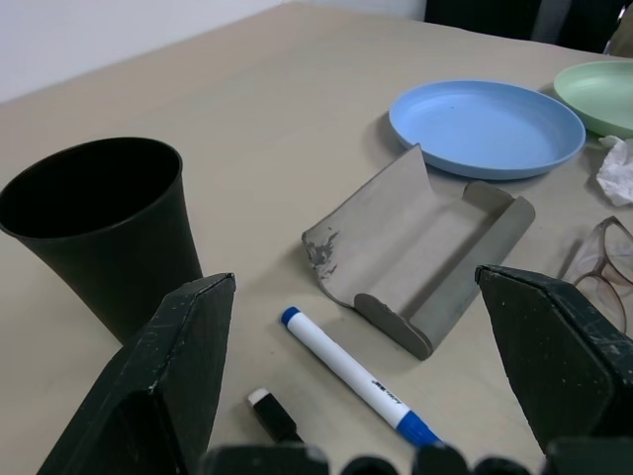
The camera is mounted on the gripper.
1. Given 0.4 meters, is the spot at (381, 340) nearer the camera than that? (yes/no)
Yes
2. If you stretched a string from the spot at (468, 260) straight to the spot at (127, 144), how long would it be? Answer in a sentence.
That's roughly 0.211 meters.
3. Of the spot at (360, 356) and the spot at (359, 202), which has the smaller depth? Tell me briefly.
The spot at (360, 356), by the look of it.
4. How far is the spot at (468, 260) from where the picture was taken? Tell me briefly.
Around 0.251 meters.
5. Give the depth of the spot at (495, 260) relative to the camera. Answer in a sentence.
I'd say 0.258 meters.
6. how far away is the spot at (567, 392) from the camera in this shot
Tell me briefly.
Close to 0.069 meters.
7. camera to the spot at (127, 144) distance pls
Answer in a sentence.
The camera is 0.202 meters from the spot at (127, 144).
